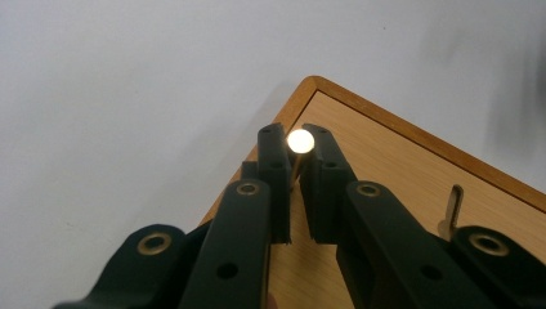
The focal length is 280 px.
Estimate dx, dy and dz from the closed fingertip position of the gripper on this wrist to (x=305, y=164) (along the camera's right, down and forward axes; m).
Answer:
(0.006, 0.008, -0.012)

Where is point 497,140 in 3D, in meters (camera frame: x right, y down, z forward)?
(0.142, -0.009, 0.176)

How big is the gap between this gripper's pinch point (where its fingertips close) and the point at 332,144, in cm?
2.2

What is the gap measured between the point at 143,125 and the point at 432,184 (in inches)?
5.45

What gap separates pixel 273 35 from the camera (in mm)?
176

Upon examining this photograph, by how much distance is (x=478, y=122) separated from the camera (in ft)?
0.59

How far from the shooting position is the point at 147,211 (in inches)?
4.71

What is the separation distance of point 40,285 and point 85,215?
0.03 m

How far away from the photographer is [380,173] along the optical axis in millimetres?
125

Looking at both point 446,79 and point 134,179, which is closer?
point 134,179

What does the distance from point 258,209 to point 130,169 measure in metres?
0.09

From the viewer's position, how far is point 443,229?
0.12 metres

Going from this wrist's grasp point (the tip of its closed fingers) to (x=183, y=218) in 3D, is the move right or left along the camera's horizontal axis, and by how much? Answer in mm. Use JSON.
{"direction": "left", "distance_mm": 44}

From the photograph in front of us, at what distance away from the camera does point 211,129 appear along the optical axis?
14.2 cm

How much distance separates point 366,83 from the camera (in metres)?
0.17

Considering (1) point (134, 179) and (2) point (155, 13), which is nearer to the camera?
(1) point (134, 179)

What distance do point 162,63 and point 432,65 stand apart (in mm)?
176

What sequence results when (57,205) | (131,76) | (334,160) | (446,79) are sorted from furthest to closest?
(446,79) → (131,76) → (57,205) → (334,160)

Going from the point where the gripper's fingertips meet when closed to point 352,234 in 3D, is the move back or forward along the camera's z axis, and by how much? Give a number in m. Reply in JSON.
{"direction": "back", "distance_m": 0.035}

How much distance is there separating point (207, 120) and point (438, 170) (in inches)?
4.48

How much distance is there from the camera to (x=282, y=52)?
0.563ft

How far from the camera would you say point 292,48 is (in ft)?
0.57

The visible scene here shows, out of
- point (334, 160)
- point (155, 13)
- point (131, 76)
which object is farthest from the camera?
point (155, 13)

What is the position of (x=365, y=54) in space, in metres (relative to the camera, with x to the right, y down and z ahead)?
(0.061, -0.066, 0.184)

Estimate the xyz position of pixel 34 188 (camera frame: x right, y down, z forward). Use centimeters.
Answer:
(-9.9, 1.4, 11.5)

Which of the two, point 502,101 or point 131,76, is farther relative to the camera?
point 502,101

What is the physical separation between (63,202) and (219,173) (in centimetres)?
6.5
